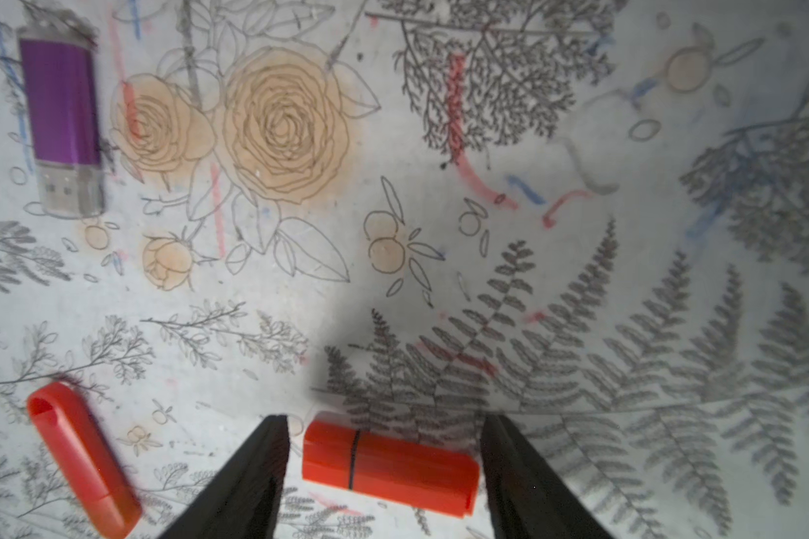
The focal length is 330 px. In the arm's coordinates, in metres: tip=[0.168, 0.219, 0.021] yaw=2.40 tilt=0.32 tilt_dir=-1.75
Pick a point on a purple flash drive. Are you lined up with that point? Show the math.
Purple flash drive: at (62, 114)
Going straight down, the gripper lands at: (392, 407)
Gap right in the picture ≈ -0.094 m
Gap up in the picture ≈ 0.083 m
Picture right, in the arm's axes = (cos(yaw), sin(yaw)) = (cos(2.40), sin(2.40)) = (-0.737, 0.675)
Picture up, in the arm's axes = (-sin(yaw), cos(yaw)) = (-0.675, -0.737)
Move = gap right * picture right + gap up * picture up = -0.094 * (-0.737, 0.675) + 0.083 * (-0.675, -0.737) = (0.013, -0.125) m
Target = tip + move = (0.168, 0.219) + (0.013, -0.125) = (0.181, 0.094) m
Length of the move = sqrt(0.013^2 + (-0.125)^2) = 0.126 m
Lined up (within 0.02 m)? 0.126 >= 0.02, so no
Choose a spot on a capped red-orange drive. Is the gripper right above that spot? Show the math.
Capped red-orange drive: at (390, 465)
Going straight down, the gripper lands at: (392, 407)
Gap right in the picture ≈ 0.001 m
Gap up in the picture ≈ -0.016 m
Picture right, in the arm's axes = (cos(yaw), sin(yaw)) = (cos(2.40), sin(2.40)) = (-0.737, 0.675)
Picture up, in the arm's axes = (-sin(yaw), cos(yaw)) = (-0.675, -0.737)
Move = gap right * picture right + gap up * picture up = 0.001 * (-0.737, 0.675) + (-0.016) * (-0.675, -0.737) = (0.010, 0.012) m
Target = tip + move = (0.168, 0.219) + (0.010, 0.012) = (0.178, 0.231) m
Length of the move = sqrt(0.010^2 + 0.012^2) = 0.016 m
Lined up (within 0.02 m)? 0.016 < 0.02, so yes
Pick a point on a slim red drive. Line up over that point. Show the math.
Slim red drive: at (82, 461)
Going straight down, the gripper lands at: (392, 407)
Gap right in the picture ≈ -0.116 m
Gap up in the picture ≈ -0.030 m
Picture right, in the arm's axes = (cos(yaw), sin(yaw)) = (cos(2.40), sin(2.40)) = (-0.737, 0.675)
Picture up, in the arm's axes = (-sin(yaw), cos(yaw)) = (-0.675, -0.737)
Move = gap right * picture right + gap up * picture up = -0.116 * (-0.737, 0.675) + (-0.030) * (-0.675, -0.737) = (0.106, -0.056) m
Target = tip + move = (0.168, 0.219) + (0.106, -0.056) = (0.274, 0.163) m
Length of the move = sqrt(0.106^2 + (-0.056)^2) = 0.120 m
Lined up to begin with (within 0.02 m)? 0.120 >= 0.02, so no
